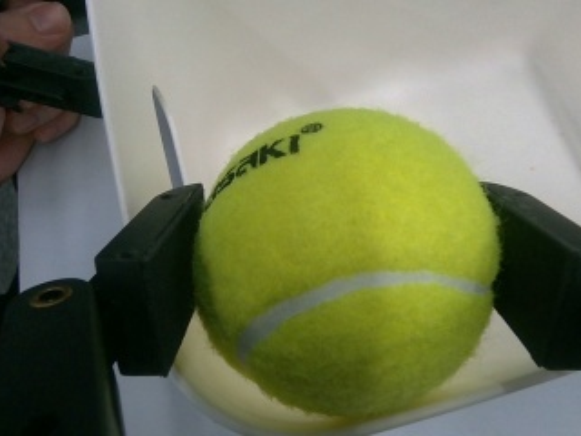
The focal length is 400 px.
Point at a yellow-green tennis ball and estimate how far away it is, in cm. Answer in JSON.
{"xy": [349, 249], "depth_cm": 6.9}
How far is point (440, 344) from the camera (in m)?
0.073
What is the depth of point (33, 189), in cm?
26.3
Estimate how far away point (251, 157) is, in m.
0.083
